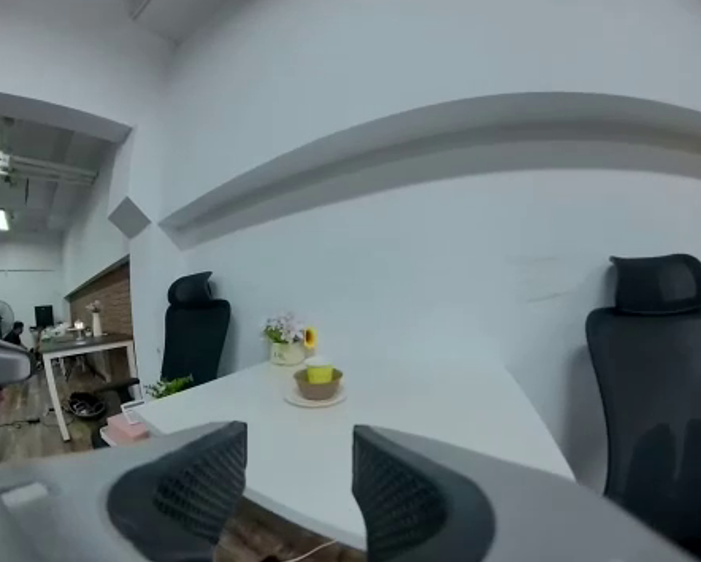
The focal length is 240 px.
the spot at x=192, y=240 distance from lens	116.3 cm.
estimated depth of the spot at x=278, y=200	93.6 cm.
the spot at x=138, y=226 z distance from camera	109.5 cm.
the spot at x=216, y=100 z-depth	91.8 cm.
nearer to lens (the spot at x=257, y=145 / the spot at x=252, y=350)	The spot at x=257, y=145.
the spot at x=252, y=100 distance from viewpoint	81.9 cm.
